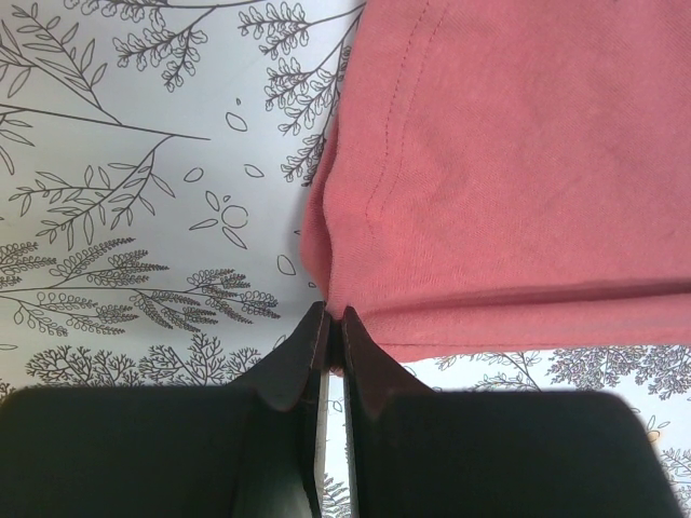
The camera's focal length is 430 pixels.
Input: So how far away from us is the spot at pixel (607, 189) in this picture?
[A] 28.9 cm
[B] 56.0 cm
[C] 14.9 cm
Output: [C]
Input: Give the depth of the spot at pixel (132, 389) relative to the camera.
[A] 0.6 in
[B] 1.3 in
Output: [B]
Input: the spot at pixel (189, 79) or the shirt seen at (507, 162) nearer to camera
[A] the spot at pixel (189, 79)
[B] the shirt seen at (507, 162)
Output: [A]
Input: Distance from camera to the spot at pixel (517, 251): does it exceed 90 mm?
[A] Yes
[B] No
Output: [A]
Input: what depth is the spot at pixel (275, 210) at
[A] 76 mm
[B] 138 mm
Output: [B]
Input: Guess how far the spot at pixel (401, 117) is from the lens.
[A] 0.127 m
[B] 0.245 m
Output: [A]
